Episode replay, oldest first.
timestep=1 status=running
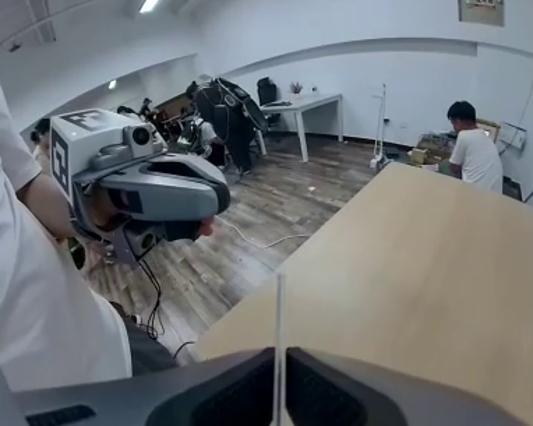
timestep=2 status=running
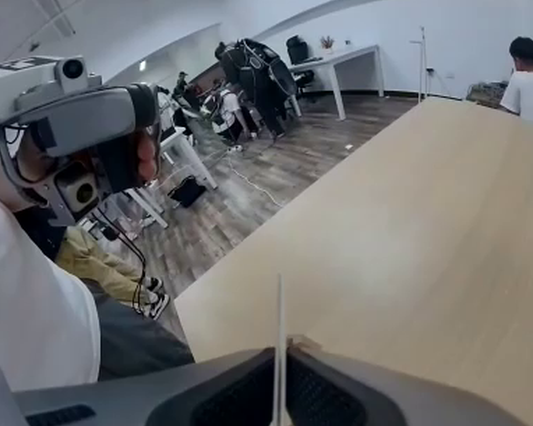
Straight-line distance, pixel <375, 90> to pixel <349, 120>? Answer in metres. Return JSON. {"answer_m": 1.00}
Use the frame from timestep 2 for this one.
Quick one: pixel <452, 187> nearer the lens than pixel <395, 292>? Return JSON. {"answer": false}
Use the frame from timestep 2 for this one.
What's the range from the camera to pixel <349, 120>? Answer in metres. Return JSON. {"answer_m": 2.49}
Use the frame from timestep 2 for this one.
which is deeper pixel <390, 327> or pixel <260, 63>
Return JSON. {"answer": "pixel <260, 63>"}
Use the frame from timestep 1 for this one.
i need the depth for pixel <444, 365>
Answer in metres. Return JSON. {"answer_m": 0.24}
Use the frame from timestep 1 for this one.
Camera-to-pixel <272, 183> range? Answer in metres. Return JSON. {"answer_m": 2.63}
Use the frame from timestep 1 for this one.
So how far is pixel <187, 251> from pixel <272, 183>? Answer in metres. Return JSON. {"answer_m": 1.30}
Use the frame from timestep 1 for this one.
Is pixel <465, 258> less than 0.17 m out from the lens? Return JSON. {"answer": false}
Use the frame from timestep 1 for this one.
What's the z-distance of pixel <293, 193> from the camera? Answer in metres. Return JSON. {"answer_m": 2.34}
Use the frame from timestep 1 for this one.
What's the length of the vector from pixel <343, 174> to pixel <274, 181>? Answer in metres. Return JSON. {"answer_m": 0.87}
